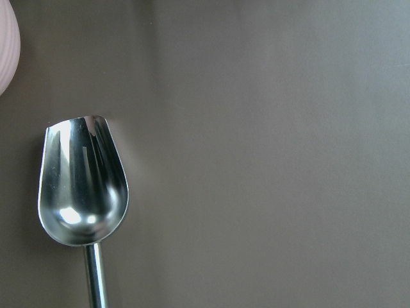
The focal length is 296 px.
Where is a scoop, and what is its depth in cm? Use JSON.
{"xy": [83, 193], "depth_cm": 32.6}
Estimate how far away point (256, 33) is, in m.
0.365
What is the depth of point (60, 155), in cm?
33.1
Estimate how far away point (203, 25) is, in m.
0.364
